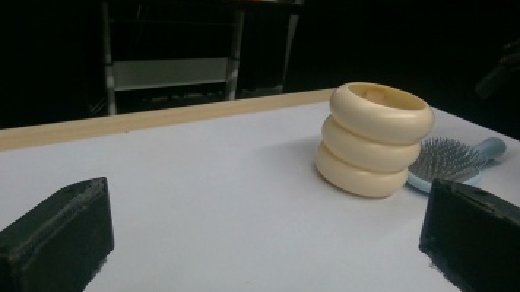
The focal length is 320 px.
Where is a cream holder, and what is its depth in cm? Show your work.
Pixel: (376, 126)
Endpoints: (324, 124), (417, 155)
Apparent size = √((417 - 324)² + (155 - 124)²) = 98 px
True size ≈ 9.6 cm
Distance = focal length × true size / apparent size = 320 × 9.6 / 98 = 31.3 cm
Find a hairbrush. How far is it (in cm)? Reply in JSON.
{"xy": [452, 161], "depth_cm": 36.8}
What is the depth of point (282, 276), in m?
0.239
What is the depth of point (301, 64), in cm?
167.0
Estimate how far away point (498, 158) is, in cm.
47.2
